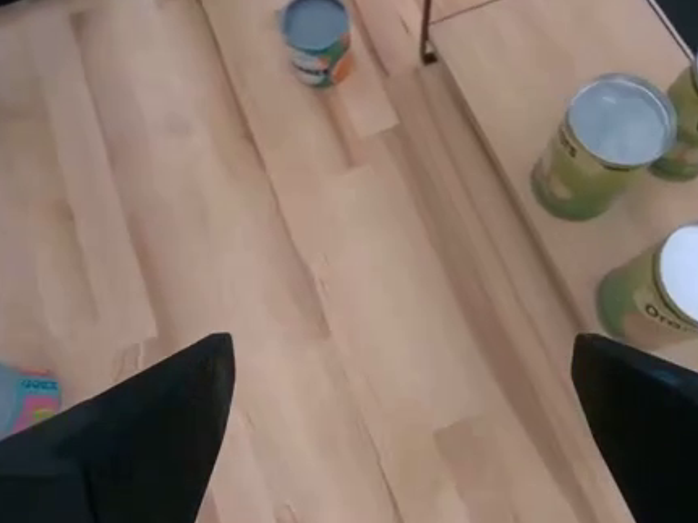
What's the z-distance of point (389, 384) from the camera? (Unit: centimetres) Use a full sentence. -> Relative to the camera, point (389, 384) sits at a depth of 43.7 cm.
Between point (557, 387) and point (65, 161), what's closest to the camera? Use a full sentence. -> Of point (557, 387) and point (65, 161), the lower depth value goes to point (557, 387).
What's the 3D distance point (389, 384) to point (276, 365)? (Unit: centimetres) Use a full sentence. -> Measured point to point, point (389, 384) and point (276, 365) are 9.7 cm apart.
